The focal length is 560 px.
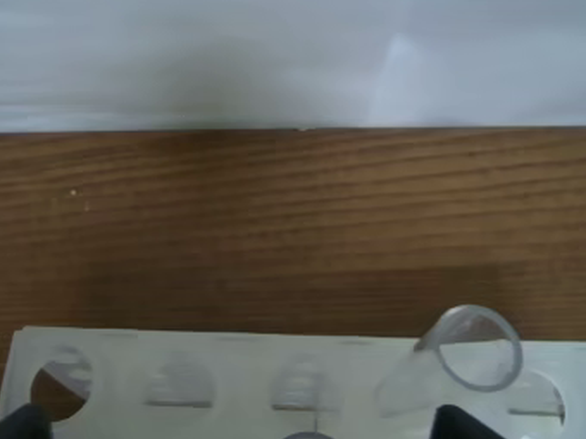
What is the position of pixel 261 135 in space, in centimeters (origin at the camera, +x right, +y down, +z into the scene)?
(-1.7, -4.4, 29.3)

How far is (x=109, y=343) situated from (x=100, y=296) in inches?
4.30

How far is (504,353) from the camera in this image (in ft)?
0.495

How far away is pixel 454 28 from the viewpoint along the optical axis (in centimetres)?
24.8

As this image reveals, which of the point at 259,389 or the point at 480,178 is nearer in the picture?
the point at 259,389

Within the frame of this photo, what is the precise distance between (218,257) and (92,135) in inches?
3.92

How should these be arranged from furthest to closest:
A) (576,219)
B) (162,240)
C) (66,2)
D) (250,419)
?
(576,219) → (162,240) → (66,2) → (250,419)

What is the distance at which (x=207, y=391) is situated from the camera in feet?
0.455

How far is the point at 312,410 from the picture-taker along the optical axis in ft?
0.458

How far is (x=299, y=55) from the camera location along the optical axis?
0.834 feet

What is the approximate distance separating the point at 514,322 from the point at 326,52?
0.145 metres

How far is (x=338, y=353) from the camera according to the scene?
0.479 ft

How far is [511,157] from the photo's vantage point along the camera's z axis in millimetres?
297

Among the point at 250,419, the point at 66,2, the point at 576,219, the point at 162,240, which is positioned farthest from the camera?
the point at 576,219

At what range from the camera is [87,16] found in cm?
22.8

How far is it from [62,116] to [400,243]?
0.182m

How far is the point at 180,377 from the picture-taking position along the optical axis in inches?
5.49

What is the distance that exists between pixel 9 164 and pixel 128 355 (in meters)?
0.181

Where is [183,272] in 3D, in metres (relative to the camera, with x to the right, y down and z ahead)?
(-0.051, 0.025, 0.252)

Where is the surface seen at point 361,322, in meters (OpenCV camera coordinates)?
(0.029, 0.045, 0.246)

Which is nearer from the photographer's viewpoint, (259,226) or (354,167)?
(259,226)

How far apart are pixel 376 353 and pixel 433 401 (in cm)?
1.8

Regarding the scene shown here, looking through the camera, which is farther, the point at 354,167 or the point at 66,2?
the point at 354,167
